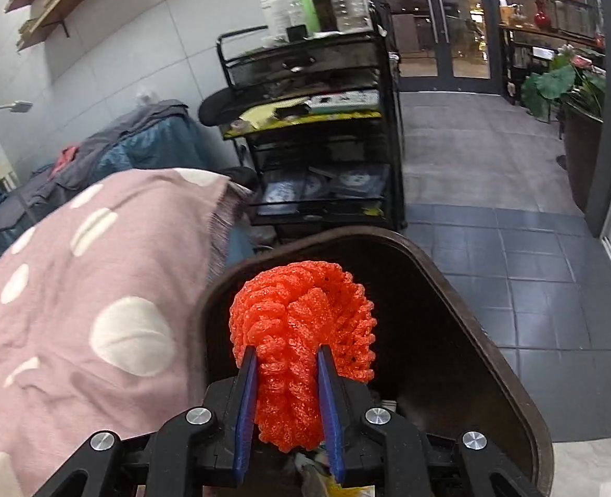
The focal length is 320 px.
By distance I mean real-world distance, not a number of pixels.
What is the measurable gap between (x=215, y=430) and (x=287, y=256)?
23.3cm

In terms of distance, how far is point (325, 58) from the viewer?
1.850ft

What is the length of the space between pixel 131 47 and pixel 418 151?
194.3 cm

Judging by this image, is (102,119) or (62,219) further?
(102,119)

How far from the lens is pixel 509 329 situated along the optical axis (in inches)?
32.81

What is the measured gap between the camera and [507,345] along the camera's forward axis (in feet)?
2.603

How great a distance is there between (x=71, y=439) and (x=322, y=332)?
0.148 meters

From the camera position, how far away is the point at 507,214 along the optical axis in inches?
50.17

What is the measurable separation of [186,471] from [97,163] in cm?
98.6

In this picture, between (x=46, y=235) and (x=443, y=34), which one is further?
(x=443, y=34)

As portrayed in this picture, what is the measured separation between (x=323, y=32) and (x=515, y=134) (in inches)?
97.06

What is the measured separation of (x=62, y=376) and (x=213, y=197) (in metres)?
0.328

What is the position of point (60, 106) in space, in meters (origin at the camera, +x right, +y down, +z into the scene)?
(-1.446, -0.906, 1.371)

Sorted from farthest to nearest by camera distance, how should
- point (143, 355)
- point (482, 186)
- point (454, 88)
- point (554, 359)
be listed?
point (454, 88) → point (482, 186) → point (554, 359) → point (143, 355)

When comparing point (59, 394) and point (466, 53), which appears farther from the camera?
point (466, 53)

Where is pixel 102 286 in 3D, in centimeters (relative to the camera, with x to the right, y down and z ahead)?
(-17.0, 2.8, 23.0)

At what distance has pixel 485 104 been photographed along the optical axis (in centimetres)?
289.5

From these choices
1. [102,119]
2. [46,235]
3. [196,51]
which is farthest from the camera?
[102,119]

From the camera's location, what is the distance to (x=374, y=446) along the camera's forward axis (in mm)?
66

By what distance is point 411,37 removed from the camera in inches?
125.85

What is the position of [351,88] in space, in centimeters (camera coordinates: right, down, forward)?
(9.1, -30.8, 56.0)

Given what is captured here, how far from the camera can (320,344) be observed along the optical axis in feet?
0.370

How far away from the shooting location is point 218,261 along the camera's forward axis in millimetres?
355
